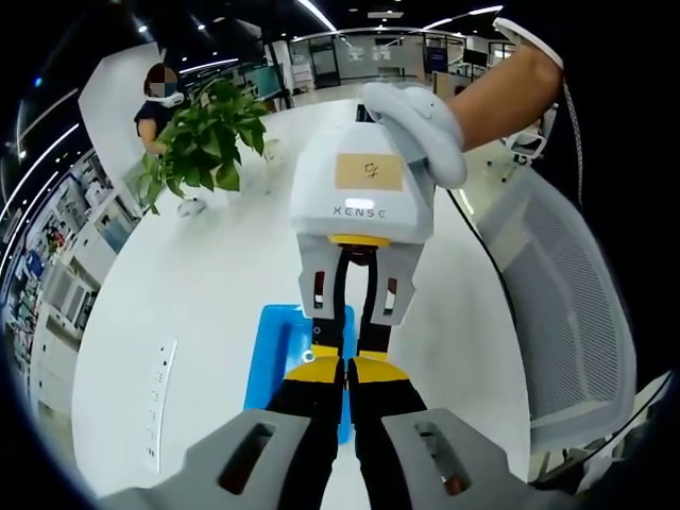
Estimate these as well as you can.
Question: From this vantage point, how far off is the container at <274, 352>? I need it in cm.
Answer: ~28.1 centimeters

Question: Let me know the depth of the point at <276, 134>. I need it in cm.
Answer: ~93.6 centimeters

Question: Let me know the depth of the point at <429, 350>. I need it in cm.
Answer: ~26.6 centimeters

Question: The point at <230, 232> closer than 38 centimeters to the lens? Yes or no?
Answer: No

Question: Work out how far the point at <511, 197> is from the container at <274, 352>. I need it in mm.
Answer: ~463 millimeters

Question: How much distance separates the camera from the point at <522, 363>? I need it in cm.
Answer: ~21.7 centimeters

